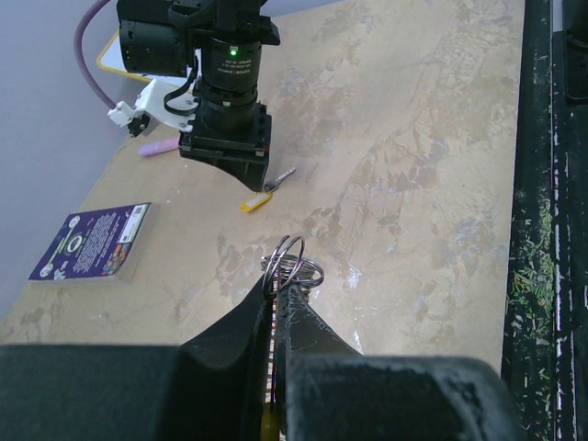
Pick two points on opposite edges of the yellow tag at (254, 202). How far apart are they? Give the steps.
Real size ≈ 4.3 cm
Edges: (242, 211), (268, 193)
Size in pixels = √((268 - 242)² + (211 - 193)²) = 32 px
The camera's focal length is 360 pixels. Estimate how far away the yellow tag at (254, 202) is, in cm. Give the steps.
Distance = focal length · real size / size in pixels = 360 · 4.3 / 32 = 48.4 cm
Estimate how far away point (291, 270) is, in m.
0.140
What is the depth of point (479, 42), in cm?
48.5
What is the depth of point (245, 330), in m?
0.089
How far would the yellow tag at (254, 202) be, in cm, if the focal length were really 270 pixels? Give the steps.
Distance = focal length · real size / size in pixels = 270 · 4.3 / 32 = 36.3 cm
